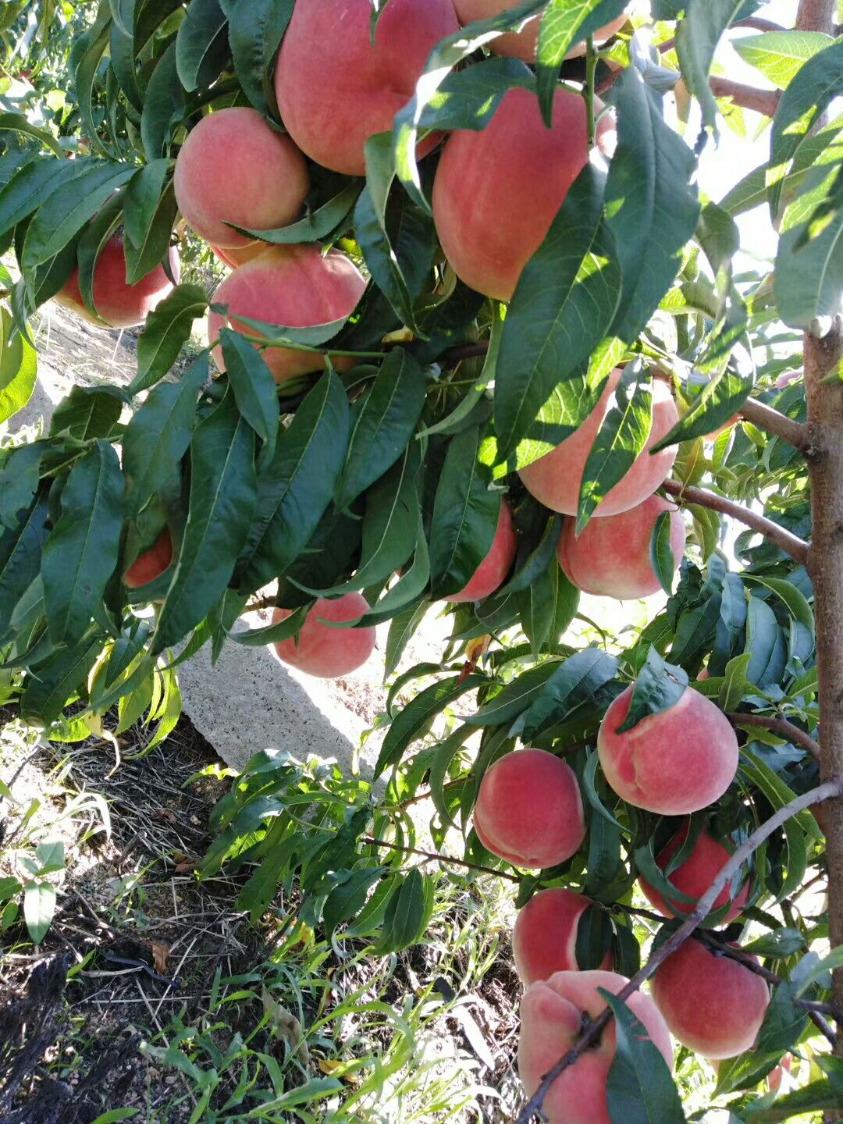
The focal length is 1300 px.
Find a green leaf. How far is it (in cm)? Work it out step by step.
Pixel: (556, 311)
Edges: (501, 457), (602, 181)
Span in the image = sqrt((602 - 501)^2 + (457 - 181)^2) = 294 px
True span ≈ 9.8 cm
Distance = focal length * true span / span in the image = 1300 * 9.8 / 294 = 43.3 cm
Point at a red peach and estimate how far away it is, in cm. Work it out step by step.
Pixel: (510, 186)
Edges: (457, 275), (566, 91)
Span in the image = sqrt((566 - 457)^2 + (275 - 91)^2) = 214 px
True span ≈ 7.9 cm
Distance = focal length * true span / span in the image = 1300 * 7.9 / 214 = 48.0 cm
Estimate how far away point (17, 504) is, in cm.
55.2
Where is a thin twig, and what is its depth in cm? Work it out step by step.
Pixel: (441, 858)
Edges: (361, 838), (520, 879)
Span in the image = sqrt((520 - 361)^2 + (879 - 838)^2) = 164 px
True span ≈ 11.1 cm
Distance = focal length * true span / span in the image = 1300 * 11.1 / 164 = 88.0 cm
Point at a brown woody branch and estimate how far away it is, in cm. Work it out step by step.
Pixel: (742, 517)
Edges: (666, 480), (809, 551)
Span in the image = sqrt((809 - 666)^2 + (551 - 480)^2) = 160 px
True span ≈ 8.0 cm
Distance = focal length * true span / span in the image = 1300 * 8.0 / 160 = 65.0 cm
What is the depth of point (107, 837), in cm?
116.2
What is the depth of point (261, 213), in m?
0.564
